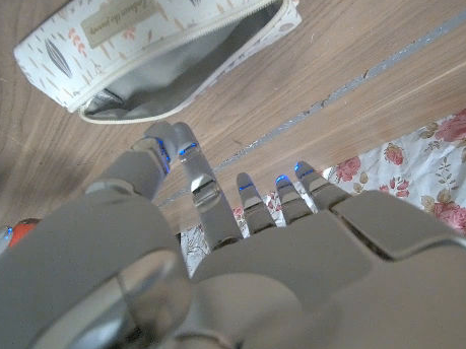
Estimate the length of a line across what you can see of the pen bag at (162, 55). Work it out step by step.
True size ≈ 16.5 cm
Edges: (14, 55), (249, 55)
Size in pixels = 249 - 14 = 235 px
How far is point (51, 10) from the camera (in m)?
0.150
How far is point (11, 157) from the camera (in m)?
0.277
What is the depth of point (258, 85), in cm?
25.4
